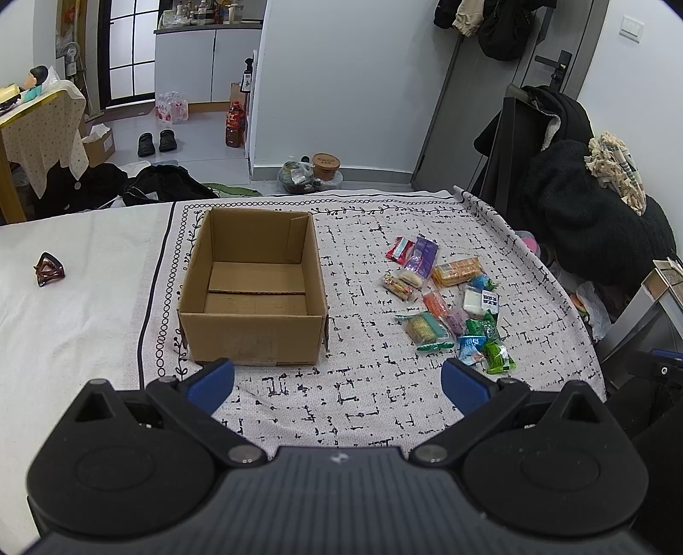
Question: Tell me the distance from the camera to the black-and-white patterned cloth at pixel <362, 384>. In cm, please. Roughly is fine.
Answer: 37 centimeters.

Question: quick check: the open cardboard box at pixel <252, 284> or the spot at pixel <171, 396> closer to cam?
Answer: The spot at pixel <171, 396>.

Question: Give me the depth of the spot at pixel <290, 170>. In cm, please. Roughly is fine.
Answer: 139 centimeters.

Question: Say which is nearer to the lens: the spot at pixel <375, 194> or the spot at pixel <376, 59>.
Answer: The spot at pixel <375, 194>.

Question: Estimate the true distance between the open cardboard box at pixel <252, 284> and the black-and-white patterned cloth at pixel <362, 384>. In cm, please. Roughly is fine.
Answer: 22 centimeters.

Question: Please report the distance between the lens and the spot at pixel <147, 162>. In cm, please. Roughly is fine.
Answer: 145 centimeters.

